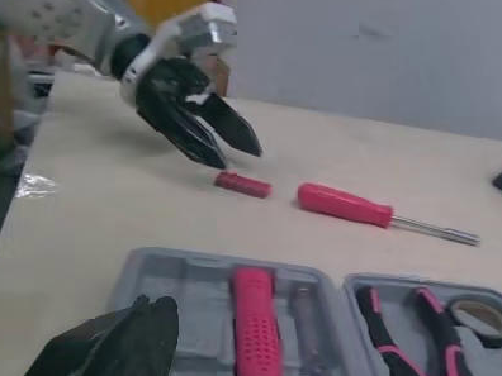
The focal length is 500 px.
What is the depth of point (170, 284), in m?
0.287
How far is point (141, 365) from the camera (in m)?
0.080
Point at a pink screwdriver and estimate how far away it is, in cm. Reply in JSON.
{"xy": [316, 198], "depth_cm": 43.6}
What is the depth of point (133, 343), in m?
0.077
